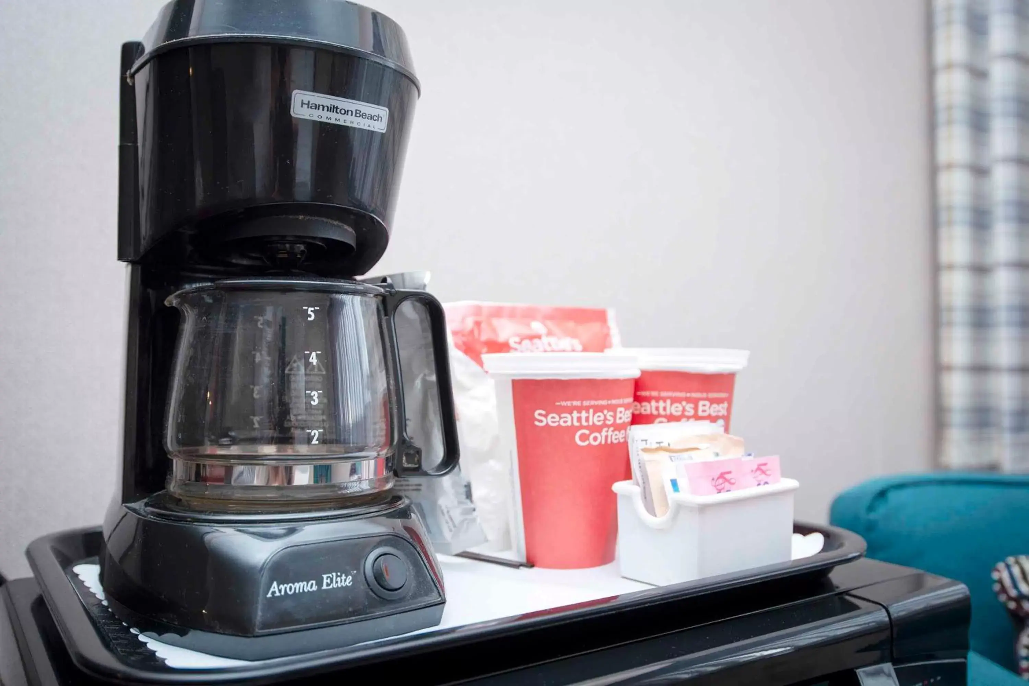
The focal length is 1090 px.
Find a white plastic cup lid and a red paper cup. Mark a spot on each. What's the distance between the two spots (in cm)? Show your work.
White plastic cup lid: at (561, 365), depth ~ 62.9 cm
Red paper cup: at (565, 449), depth ~ 63.9 cm
Gap across the image ~ 5.0 cm
Depth gap = 63.9 - 62.9 = 1.0 cm
Total distance = sqrt(gap across the image**2 + depth gap**2) = sqrt(5.0**2 + 1.0**2) = 5.1 cm
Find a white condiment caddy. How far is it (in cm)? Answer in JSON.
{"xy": [704, 532], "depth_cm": 58.9}
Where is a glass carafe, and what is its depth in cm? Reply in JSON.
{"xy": [294, 390], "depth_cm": 53.7}
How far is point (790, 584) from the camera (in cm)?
59.9
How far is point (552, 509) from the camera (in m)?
0.644
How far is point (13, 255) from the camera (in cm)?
72.1
